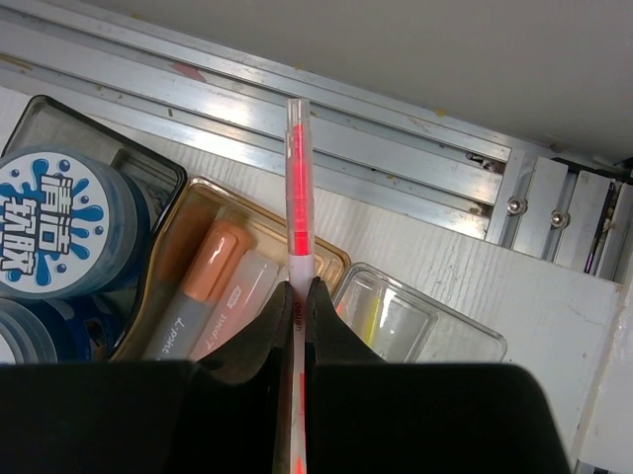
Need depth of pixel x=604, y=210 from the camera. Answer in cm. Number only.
25.9

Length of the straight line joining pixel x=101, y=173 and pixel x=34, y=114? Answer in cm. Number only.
4.7

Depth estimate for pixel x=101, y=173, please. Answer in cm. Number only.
15.7

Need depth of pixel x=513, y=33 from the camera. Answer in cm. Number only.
19.5

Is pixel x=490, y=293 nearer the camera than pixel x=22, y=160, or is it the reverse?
pixel x=22, y=160

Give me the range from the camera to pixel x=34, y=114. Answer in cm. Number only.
16.9

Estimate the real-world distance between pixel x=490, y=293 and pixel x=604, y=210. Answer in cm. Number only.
10.4

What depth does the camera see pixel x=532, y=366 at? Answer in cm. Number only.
23.8

